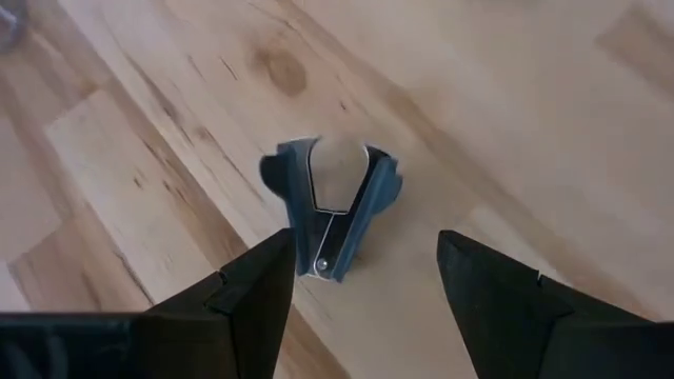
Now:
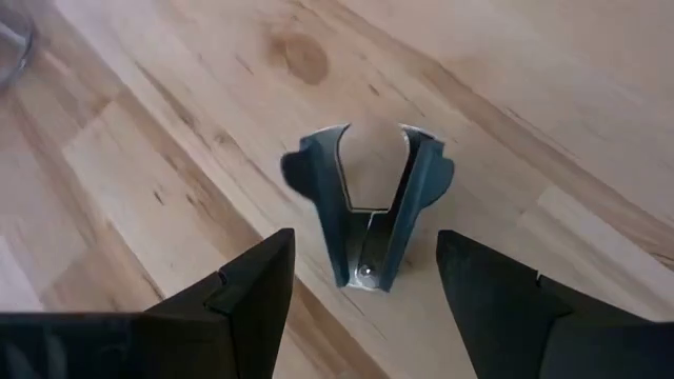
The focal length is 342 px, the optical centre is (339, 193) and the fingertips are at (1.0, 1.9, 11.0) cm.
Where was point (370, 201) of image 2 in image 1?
[332, 204]
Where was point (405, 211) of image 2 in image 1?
[360, 215]
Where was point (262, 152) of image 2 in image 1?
[239, 150]
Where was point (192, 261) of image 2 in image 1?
[164, 242]
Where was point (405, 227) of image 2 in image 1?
[359, 229]
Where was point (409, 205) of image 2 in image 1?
[363, 210]
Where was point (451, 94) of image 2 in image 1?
[407, 117]
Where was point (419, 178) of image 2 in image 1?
[374, 188]
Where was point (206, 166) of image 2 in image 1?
[186, 158]
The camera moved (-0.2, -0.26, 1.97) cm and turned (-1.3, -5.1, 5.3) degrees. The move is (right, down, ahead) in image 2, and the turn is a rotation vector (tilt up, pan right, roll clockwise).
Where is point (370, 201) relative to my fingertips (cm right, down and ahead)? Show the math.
In image 1: (332, 204)
Lens distortion: small
Corrected for the turn = (332, 204) rotated by (1.3, 5.1, -5.3) degrees = (363, 195)
Disparity in x = 363 − 370 = -7 px, too small to triangulate
Depth ≈ 13.4 cm
Right of the camera = (x − centre x) × depth / focal length = (370 − 339) × 13.4 / 342 = 1.2 cm
Down from the camera = (y − centre y) × depth / focal length = (201 − 193) × 13.4 / 342 = 0.3 cm
From the fingertips = (right, down, depth) − fingertips = (1.2, 0.3, 13.4) − (1.0, 1.9, 11.0) = (0.2, -1.6, 2.4) cm
Between the fingers? no
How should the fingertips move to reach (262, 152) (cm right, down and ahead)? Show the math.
In image 1: (239, 150)
Lens distortion: small
Corrected for the turn = (239, 150) rotated by (1.3, 5.1, -5.3) degrees = (267, 151)
Disparity in x = 267 − 262 = 5 px, too small to triangulate
Depth ≈ 14.8 cm
Right of the camera = (x − centre x) × depth / focal length = (262 − 339) × 14.8 / 342 = -3.3 cm
Down from the camera = (y − centre y) × depth / focal length = (152 − 193) × 14.8 / 342 = -1.8 cm
From the fingertips = (right, down, depth) − fingertips = (-3.3, -1.8, 14.8) − (1.0, 1.9, 11.0) = (-4.3, -3.7, 3.8) cm
Between the fingers? no
